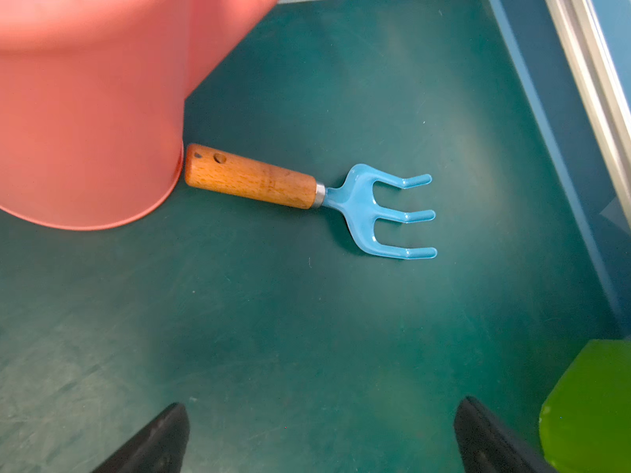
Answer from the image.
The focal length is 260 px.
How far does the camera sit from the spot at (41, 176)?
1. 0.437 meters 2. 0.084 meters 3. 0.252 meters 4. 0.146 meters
2. 0.084 meters
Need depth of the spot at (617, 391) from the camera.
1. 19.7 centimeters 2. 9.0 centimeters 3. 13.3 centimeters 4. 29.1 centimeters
4. 29.1 centimeters
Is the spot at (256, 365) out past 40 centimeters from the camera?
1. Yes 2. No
2. No
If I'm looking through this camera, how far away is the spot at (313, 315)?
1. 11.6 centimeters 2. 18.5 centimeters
2. 18.5 centimeters
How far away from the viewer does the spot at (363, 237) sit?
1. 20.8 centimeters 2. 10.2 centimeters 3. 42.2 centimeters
1. 20.8 centimeters
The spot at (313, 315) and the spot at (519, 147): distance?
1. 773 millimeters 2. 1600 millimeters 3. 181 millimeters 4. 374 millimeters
4. 374 millimeters
